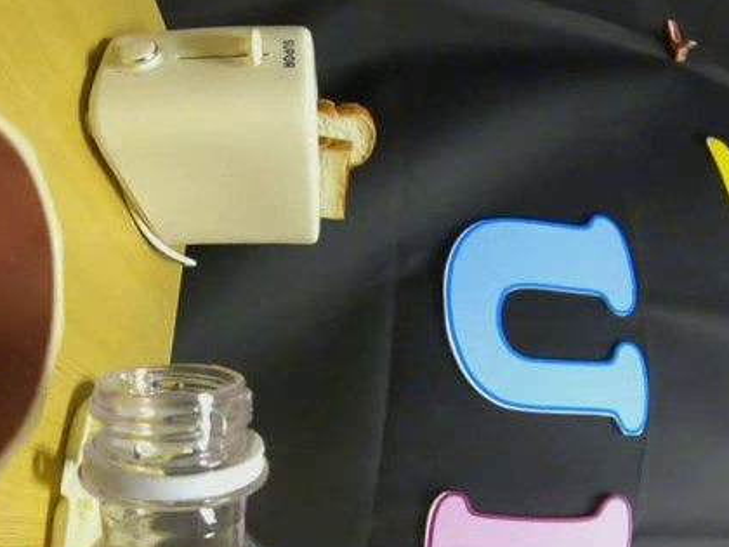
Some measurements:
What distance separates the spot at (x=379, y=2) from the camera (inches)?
approximately 38.1 inches
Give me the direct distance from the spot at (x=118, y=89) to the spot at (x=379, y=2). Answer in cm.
approximately 79.6 centimeters
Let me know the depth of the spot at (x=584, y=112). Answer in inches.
approximately 35.5 inches
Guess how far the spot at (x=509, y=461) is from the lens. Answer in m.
approximately 0.632 meters
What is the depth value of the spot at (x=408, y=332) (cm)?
approximately 68.3 centimeters
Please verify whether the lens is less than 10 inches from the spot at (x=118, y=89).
no
